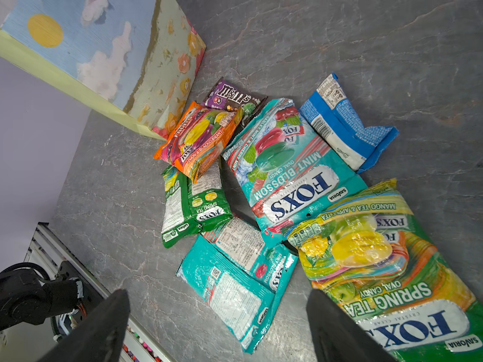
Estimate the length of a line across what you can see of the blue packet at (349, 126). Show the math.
True size ≈ 11.0 cm
Opposite edges: (312, 93), (380, 154)
Size in the image = sqrt((380 - 312)^2 + (154 - 93)^2) = 91 px
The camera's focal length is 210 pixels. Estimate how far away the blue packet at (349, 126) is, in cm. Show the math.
Depth = focal length * true size / size in the image = 210 * 11.0 / 91 = 25.4 cm
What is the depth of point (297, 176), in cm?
26.9
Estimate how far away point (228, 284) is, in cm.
27.6
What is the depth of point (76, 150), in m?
0.676
